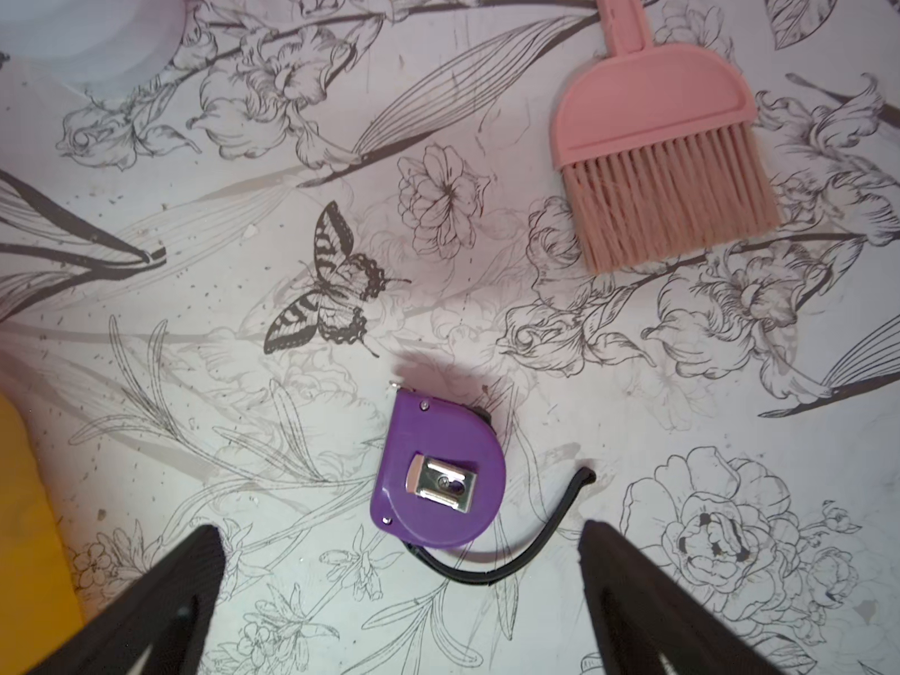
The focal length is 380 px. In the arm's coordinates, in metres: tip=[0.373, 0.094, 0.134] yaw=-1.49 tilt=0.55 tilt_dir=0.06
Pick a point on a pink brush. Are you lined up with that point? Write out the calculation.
Pink brush: pixel (655, 128)
Spot straight below the gripper: (402, 455)
Error right in the picture ~ 0.147 m
Error up in the picture ~ 0.172 m
Picture right, in the arm's axes = (cos(yaw), sin(yaw)) = (cos(-1.49), sin(-1.49)) = (0.081, -0.997)
Picture up, in the arm's axes = (-sin(yaw), cos(yaw)) = (0.997, 0.081)
Move = error right * picture right + error up * picture up = 0.147 * (0.081, -0.997) + 0.172 * (0.997, 0.081) = (0.183, -0.133) m
New position = tip + move = (0.373, 0.094) + (0.183, -0.133) = (0.556, -0.039) m
Distance to move = sqrt(0.183**2 + (-0.133)**2) = 0.226 m
Lined up (within 0.02 m)? 0.226 >= 0.02, so no
